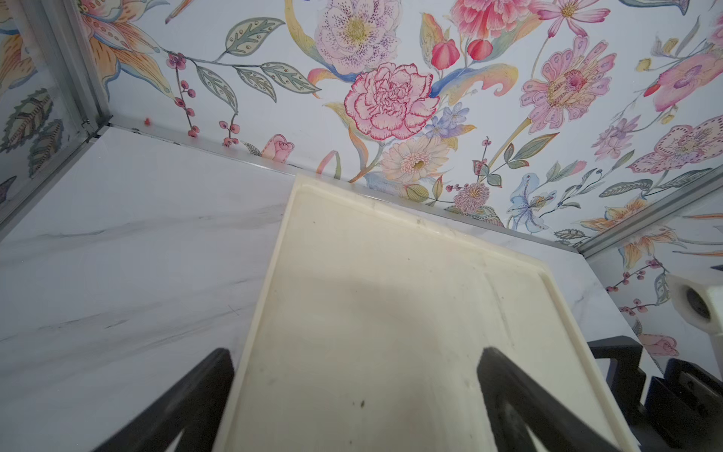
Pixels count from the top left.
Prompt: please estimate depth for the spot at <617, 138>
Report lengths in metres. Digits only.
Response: 0.514

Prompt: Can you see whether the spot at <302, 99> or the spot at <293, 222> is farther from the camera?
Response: spot at <302, 99>

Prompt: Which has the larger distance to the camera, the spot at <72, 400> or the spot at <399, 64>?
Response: spot at <399, 64>

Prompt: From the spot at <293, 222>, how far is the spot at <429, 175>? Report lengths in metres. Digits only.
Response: 0.467

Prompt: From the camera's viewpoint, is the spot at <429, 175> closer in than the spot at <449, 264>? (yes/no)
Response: no

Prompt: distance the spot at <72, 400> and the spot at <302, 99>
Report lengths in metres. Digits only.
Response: 0.413

